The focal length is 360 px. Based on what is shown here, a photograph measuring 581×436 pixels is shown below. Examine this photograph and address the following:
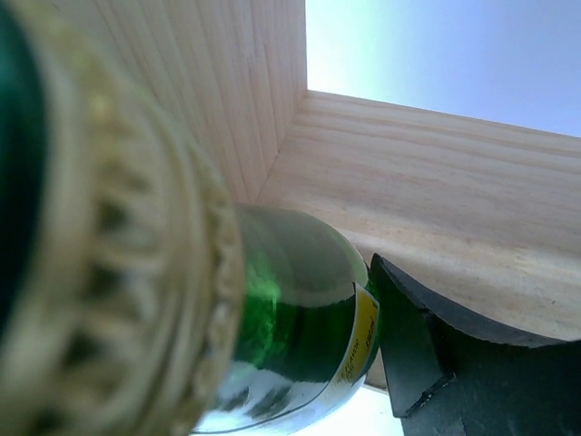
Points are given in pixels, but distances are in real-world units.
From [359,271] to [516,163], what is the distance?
192mm

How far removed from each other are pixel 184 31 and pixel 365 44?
0.552 feet

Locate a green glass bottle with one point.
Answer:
[290, 309]

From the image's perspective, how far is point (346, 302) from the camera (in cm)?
10.0

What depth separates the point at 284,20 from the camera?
20.4 cm

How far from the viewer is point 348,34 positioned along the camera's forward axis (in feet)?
0.810

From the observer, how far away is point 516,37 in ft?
0.710

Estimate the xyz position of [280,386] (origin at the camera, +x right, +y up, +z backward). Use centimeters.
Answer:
(-0.4, -4.2, -8.7)

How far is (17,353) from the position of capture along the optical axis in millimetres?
46

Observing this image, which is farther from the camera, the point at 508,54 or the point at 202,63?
the point at 508,54

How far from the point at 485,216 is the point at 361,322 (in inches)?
6.29

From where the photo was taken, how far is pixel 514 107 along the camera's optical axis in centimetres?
25.1

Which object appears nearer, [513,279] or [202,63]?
[202,63]

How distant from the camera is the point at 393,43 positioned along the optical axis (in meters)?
0.242

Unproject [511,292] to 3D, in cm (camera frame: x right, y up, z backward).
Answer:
(11.9, -4.2, -19.7)

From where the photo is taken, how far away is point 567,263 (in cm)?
20.4

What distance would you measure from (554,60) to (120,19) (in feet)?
0.811

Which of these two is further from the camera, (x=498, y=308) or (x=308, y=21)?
(x=308, y=21)
